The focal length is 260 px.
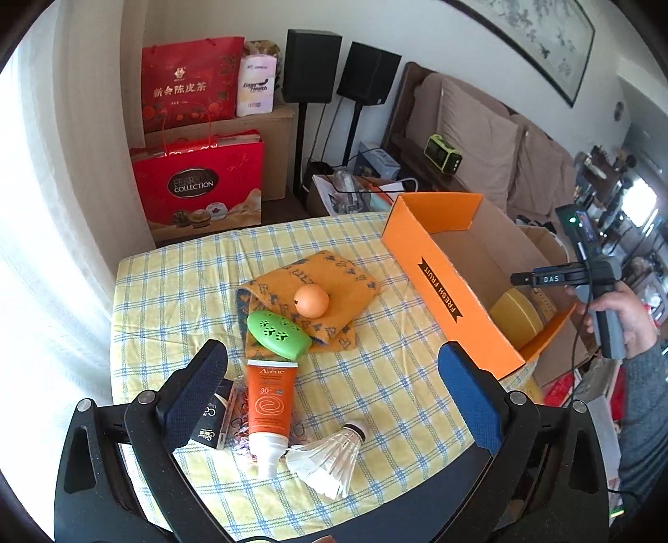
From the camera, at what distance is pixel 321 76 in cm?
57.0

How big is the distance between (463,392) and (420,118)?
109.9cm

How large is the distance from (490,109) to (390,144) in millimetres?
537

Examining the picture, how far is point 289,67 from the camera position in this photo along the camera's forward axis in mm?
529

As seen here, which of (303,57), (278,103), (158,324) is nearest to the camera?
(158,324)

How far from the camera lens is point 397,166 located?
0.924 meters

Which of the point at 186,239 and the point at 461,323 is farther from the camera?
the point at 186,239

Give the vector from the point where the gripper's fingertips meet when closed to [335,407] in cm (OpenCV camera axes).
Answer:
(0.4, 11.0, 11.5)

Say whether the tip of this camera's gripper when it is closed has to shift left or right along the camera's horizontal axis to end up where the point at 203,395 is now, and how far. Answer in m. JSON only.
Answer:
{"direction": "left", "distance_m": 0.048}

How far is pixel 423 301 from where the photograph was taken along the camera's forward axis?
360 mm

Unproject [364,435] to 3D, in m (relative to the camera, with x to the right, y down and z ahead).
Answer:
(0.031, 0.158, 0.208)

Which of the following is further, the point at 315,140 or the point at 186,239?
the point at 315,140

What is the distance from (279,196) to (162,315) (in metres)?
0.548

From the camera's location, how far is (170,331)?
0.261 meters

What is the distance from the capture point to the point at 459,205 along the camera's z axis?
44.6cm

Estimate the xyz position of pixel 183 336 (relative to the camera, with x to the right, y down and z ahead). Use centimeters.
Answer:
(-17.6, 7.9, 26.2)

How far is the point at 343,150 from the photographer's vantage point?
1.042 metres

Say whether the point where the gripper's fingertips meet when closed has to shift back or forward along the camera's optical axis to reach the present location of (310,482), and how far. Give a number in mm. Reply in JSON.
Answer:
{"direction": "forward", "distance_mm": 35}

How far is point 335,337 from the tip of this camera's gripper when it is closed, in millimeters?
160

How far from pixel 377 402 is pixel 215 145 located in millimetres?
534

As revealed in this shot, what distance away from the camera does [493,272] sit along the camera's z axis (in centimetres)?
43.9

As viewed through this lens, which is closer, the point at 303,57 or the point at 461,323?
the point at 461,323

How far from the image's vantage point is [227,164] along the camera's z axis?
1.617ft

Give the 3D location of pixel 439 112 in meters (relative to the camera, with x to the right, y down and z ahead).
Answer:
(0.420, -0.616, 0.816)

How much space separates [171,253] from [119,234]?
0.150 metres

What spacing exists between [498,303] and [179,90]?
2.378 feet

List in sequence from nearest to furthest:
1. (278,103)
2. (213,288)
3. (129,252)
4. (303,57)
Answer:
(213,288) < (129,252) < (303,57) < (278,103)
